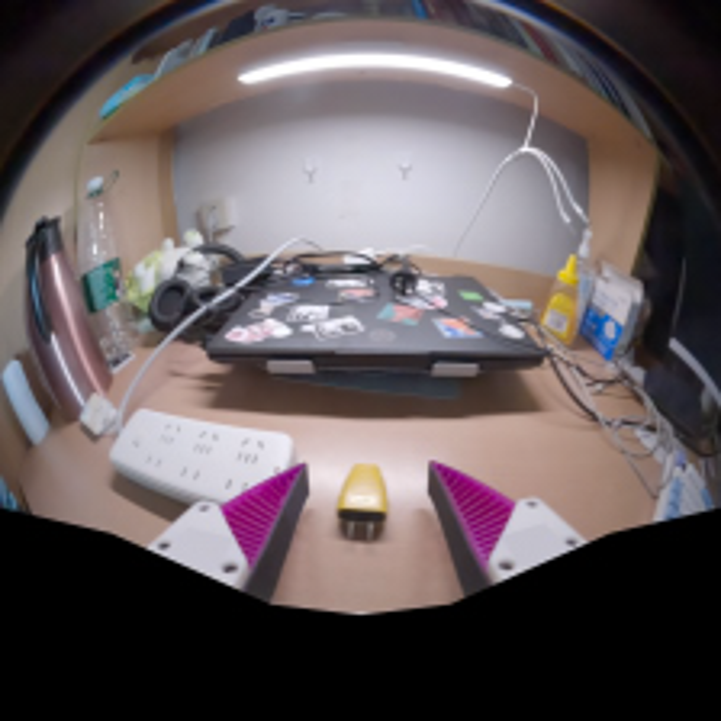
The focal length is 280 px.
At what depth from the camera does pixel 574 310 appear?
0.345m

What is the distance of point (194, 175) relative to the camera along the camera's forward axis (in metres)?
0.526

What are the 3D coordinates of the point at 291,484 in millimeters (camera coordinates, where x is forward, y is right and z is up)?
(133, -36, -64)

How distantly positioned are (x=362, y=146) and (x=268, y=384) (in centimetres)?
55.6

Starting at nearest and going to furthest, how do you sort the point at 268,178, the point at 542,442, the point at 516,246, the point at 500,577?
the point at 500,577 < the point at 542,442 < the point at 268,178 < the point at 516,246

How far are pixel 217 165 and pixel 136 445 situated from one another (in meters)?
0.690

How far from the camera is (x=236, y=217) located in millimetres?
603

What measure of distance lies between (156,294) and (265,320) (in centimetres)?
24.1

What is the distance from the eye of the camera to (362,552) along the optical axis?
15.6cm

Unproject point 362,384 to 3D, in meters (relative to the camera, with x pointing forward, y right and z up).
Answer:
(0.302, 0.001, -0.027)

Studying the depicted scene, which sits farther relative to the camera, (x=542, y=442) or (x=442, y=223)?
(x=442, y=223)

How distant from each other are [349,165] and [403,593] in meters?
0.715

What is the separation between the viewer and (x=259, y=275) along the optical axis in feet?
1.394

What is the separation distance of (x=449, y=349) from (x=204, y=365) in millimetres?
298

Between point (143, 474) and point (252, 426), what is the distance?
4.72 inches

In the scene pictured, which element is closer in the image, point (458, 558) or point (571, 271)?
point (458, 558)

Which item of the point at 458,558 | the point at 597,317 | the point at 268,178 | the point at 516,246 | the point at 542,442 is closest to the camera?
the point at 458,558

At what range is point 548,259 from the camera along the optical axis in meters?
0.594

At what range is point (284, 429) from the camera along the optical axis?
248mm

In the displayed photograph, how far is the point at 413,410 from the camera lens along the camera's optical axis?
0.893 feet

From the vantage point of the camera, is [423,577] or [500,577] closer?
[500,577]

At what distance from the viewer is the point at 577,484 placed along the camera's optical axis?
0.587ft

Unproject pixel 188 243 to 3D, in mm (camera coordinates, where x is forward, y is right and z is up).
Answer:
(439, -338, 228)
